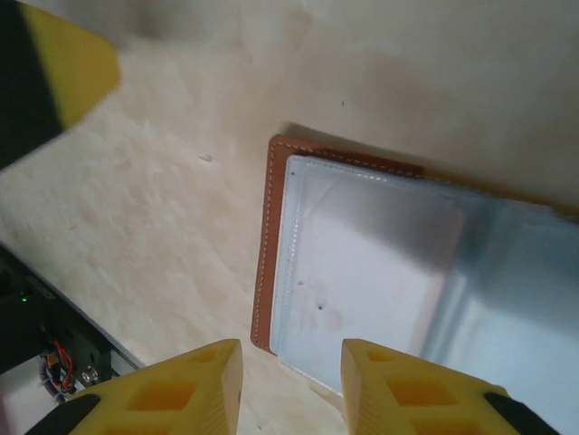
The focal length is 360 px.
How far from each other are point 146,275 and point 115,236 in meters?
0.035

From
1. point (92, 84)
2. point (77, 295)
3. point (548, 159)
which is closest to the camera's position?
point (548, 159)

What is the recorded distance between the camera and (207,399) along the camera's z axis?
0.062 meters

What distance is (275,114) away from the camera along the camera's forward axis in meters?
0.141

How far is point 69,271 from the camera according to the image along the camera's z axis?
0.954ft

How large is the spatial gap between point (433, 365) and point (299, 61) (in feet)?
0.352

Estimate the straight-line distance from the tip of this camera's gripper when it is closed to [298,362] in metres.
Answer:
0.073

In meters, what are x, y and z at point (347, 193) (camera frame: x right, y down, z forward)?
(0.020, -0.010, 0.122)

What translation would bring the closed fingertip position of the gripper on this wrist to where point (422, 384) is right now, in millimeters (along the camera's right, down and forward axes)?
(26, -3, -23)

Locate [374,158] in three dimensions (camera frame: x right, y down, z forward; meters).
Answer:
(0.029, -0.022, 0.123)

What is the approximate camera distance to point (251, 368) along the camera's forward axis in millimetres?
196

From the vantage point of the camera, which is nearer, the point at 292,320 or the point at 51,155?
the point at 292,320

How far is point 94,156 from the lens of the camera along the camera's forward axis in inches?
8.68

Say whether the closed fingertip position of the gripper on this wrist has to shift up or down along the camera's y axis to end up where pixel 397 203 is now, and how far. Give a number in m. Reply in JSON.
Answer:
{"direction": "up", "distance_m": 0.041}

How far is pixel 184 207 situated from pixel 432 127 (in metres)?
0.128

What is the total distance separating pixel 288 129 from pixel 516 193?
0.081 m

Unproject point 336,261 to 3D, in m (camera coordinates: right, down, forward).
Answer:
(0.017, 0.015, 0.133)

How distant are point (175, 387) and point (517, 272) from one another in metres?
0.095

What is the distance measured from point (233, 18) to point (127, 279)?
0.181 metres

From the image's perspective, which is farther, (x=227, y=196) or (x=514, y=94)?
(x=227, y=196)

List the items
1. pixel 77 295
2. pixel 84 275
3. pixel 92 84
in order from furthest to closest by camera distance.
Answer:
pixel 77 295 > pixel 84 275 > pixel 92 84

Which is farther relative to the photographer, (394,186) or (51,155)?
(51,155)

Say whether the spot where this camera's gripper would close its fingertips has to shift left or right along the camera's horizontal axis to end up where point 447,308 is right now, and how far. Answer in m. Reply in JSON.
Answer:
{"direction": "right", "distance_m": 0.050}

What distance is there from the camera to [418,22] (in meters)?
0.105

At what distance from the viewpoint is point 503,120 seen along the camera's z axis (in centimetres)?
10.0

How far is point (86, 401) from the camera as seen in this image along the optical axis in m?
0.062

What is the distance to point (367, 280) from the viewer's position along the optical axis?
128 mm
